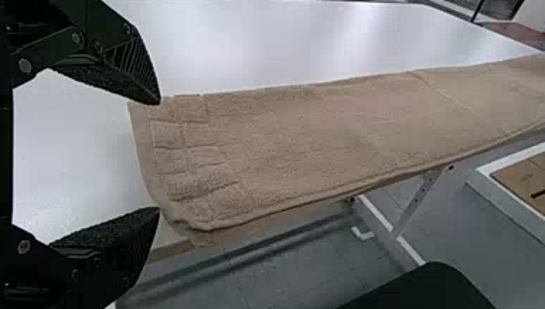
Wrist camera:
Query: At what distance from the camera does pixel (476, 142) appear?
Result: Roughly 363 mm
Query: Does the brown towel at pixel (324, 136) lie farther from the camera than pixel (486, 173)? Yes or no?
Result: No
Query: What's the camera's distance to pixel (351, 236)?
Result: Roughly 1206 mm
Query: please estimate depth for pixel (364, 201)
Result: Roughly 1249 mm
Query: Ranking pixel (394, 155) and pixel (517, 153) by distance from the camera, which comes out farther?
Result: Pixel (517, 153)
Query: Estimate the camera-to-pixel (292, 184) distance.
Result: Roughly 253 mm
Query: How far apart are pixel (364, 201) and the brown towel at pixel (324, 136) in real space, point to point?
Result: Roughly 1010 mm
